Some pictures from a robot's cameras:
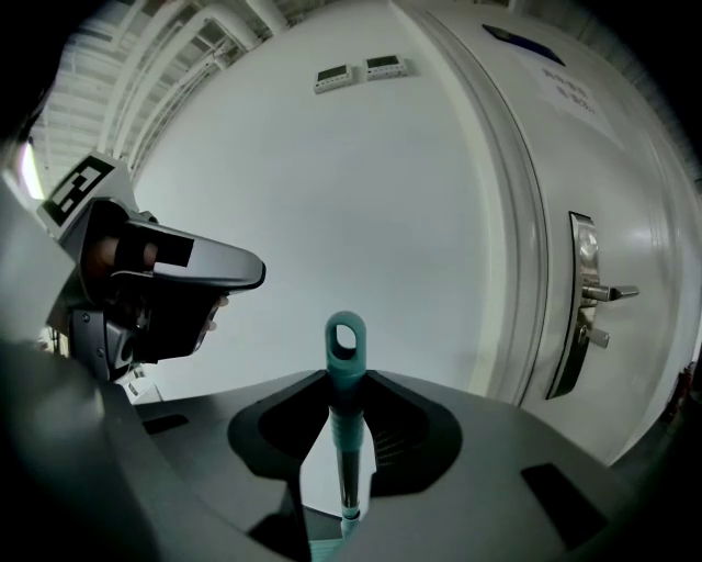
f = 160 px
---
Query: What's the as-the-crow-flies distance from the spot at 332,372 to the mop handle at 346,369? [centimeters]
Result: 0.9 centimeters
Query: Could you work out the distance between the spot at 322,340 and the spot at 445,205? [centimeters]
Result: 28.9 centimeters
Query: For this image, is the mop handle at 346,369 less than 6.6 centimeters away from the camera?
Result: No
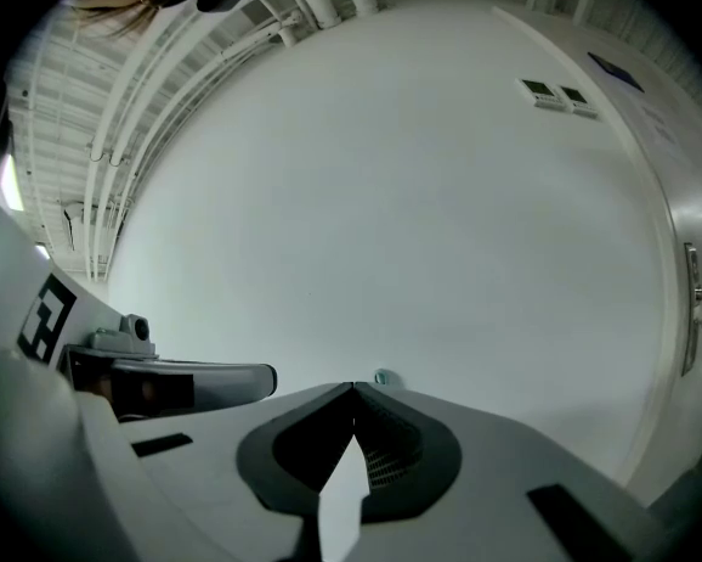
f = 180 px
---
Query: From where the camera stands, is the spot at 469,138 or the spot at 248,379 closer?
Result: The spot at 248,379
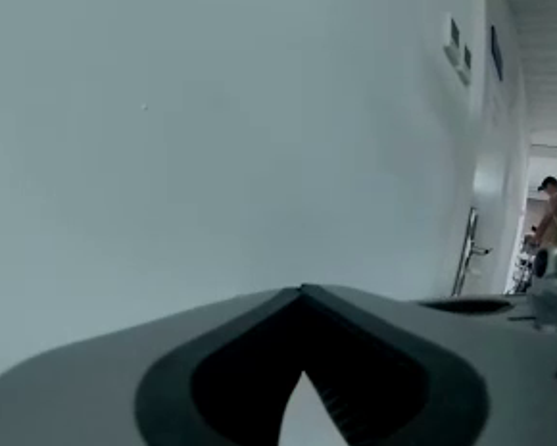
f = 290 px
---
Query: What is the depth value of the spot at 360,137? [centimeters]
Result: 32.5 centimeters
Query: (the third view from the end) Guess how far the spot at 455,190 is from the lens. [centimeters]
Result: 19.8 centimeters
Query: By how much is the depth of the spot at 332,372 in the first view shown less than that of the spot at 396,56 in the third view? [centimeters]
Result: 24.8 centimeters
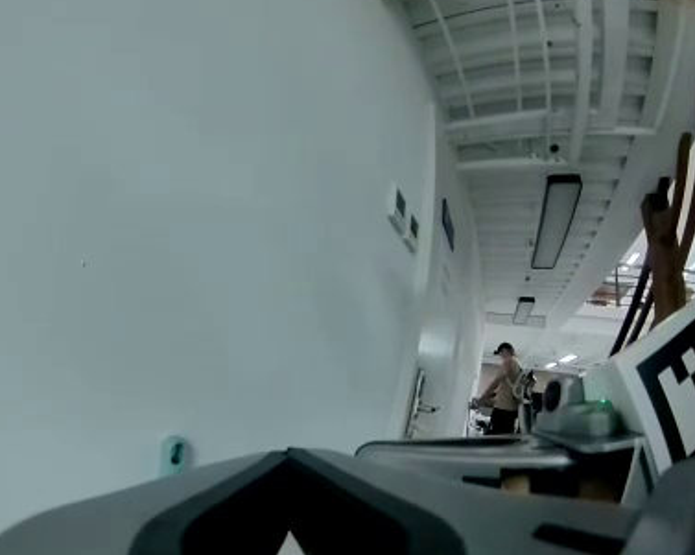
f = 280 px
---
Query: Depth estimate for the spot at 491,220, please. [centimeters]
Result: 249.6 centimeters
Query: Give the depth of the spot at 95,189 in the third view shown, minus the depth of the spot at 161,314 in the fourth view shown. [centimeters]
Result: -3.7 centimeters
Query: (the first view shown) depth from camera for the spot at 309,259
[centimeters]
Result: 26.9 centimeters
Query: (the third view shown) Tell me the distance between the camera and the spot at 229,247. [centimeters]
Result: 24.1 centimeters
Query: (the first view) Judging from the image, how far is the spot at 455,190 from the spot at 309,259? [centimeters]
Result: 24.9 centimeters
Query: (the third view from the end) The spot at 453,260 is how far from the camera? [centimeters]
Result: 23.8 centimeters
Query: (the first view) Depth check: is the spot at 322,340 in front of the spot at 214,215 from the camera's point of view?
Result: Yes
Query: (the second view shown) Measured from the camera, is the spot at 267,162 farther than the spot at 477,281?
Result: Yes
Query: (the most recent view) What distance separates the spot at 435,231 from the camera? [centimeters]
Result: 106.0 centimeters
